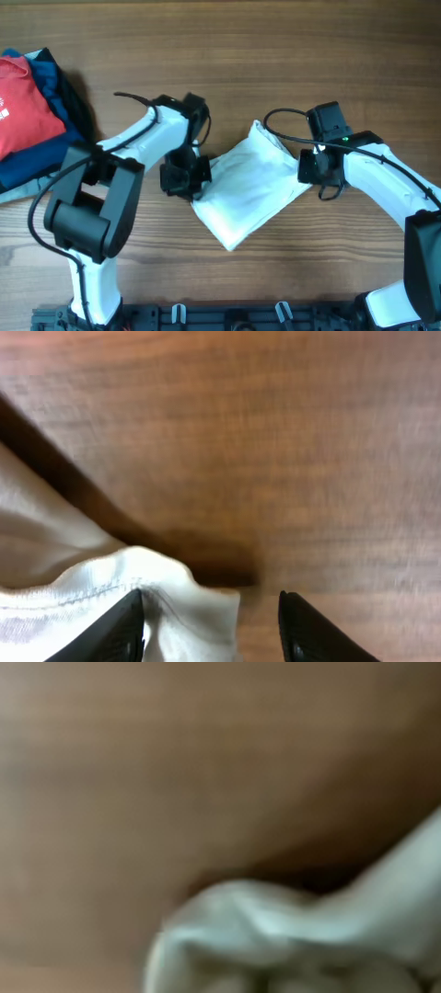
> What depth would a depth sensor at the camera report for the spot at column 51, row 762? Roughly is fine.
6 cm
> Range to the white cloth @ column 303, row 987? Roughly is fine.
9 cm
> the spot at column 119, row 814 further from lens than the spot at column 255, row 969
no
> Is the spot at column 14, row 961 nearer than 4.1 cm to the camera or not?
no
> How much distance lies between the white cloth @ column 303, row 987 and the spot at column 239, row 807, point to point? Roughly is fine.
3 cm
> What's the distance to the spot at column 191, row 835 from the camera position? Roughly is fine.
7 cm
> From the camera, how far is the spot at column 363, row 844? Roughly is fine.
7 cm
